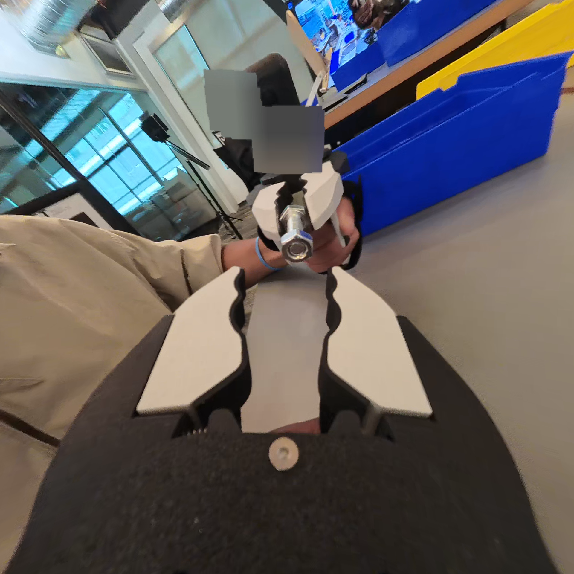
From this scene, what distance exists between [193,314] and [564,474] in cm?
19.8

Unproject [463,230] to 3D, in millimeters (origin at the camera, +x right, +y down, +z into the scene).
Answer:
(209, -66, 285)

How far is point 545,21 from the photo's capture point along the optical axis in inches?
16.46

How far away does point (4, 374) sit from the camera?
233mm

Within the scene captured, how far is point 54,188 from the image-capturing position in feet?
11.506

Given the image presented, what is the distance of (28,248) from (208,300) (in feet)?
1.174

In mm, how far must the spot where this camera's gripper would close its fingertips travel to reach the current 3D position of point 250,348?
208

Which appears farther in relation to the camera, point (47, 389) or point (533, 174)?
point (533, 174)

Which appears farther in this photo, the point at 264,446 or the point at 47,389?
the point at 47,389

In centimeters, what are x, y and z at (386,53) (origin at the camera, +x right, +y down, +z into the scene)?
(31.9, -75.2, 77.4)

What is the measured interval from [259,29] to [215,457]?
18.000ft

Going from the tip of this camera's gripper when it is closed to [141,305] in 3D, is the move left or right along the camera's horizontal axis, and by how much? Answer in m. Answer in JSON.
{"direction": "left", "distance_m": 0.221}

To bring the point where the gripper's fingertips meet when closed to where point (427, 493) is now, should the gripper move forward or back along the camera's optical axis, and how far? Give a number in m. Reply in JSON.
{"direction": "back", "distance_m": 0.099}

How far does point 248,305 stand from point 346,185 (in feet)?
1.475

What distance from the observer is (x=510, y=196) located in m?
0.288

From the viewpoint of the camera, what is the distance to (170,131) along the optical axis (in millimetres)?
4310

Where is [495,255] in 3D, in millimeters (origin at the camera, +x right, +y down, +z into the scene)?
(206, -31, 238)

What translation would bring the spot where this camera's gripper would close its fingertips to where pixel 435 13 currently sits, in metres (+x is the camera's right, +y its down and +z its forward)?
(0.383, -0.694, 0.477)

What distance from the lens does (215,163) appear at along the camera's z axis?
4789 millimetres

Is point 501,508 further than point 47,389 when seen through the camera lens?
No

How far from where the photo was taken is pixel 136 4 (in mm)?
3315

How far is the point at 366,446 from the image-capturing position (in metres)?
0.050

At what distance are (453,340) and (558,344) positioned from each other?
0.058 meters

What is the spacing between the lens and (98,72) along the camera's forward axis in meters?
3.180

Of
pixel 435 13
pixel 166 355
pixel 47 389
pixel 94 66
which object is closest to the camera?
pixel 166 355

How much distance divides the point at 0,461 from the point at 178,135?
17.474ft

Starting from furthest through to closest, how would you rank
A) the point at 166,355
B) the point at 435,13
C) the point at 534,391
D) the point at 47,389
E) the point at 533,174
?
the point at 435,13 > the point at 533,174 > the point at 47,389 > the point at 534,391 > the point at 166,355
